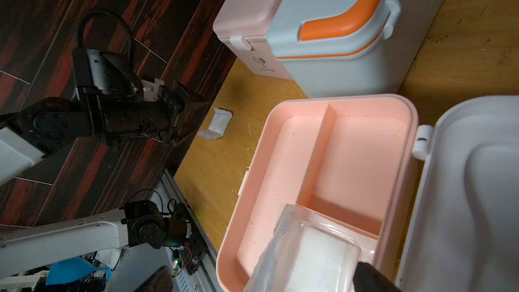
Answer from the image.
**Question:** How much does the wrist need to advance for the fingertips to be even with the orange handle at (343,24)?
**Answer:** Still 0.169 m.

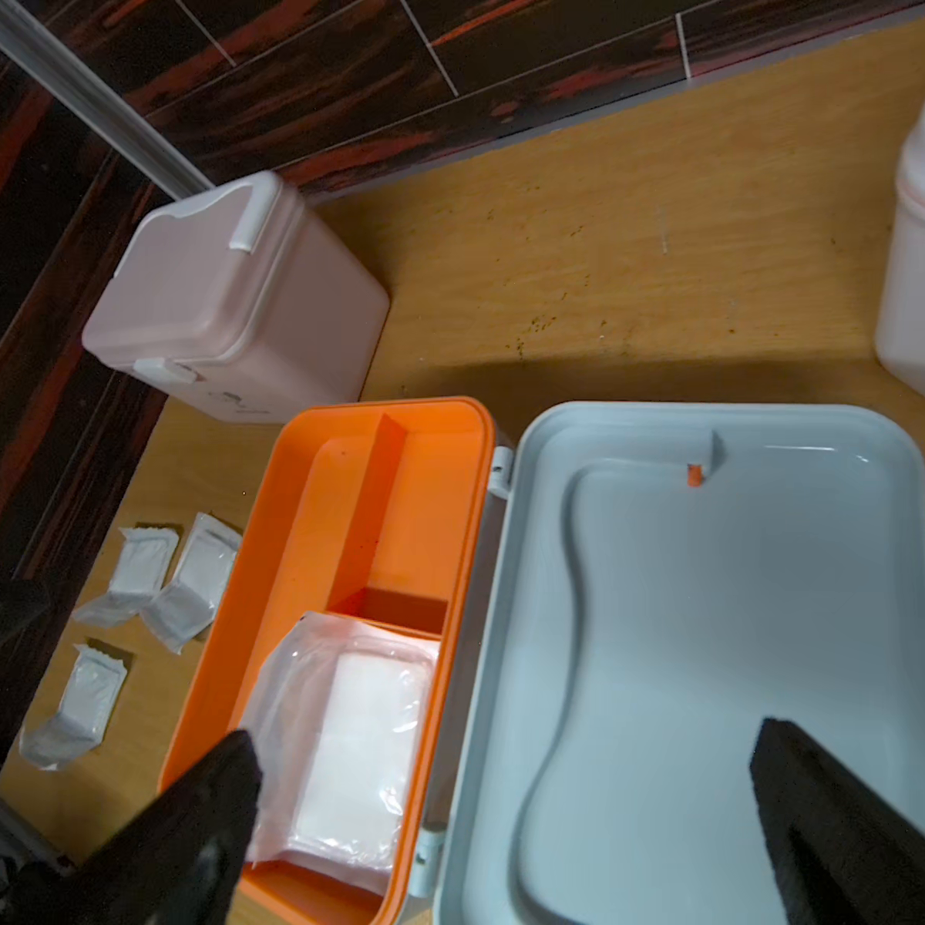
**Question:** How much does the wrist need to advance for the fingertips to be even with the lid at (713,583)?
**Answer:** Still 0.111 m.

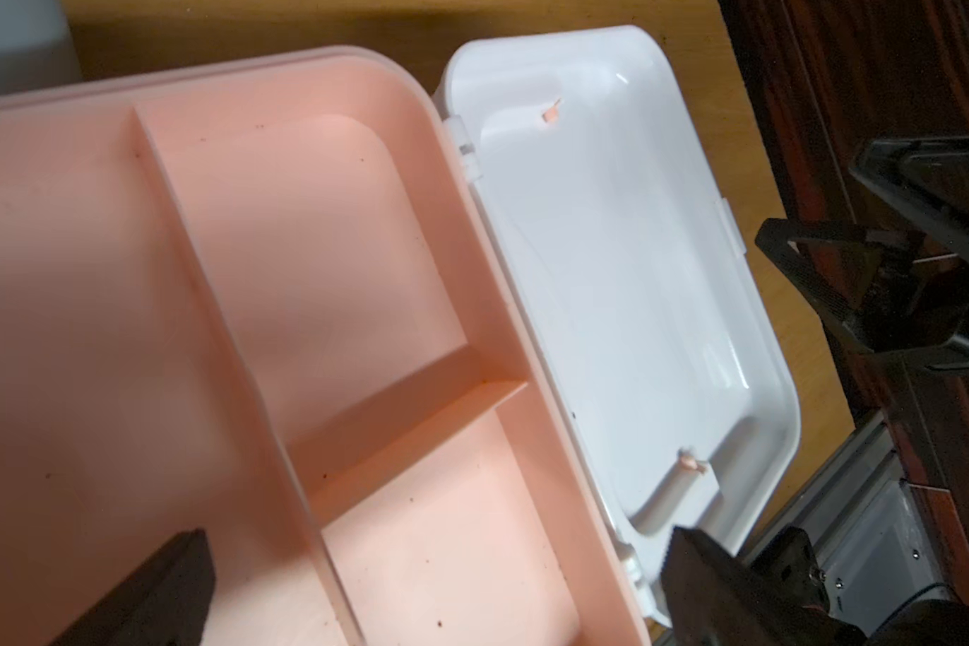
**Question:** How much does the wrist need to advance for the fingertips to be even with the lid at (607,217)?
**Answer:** Still 0.154 m.

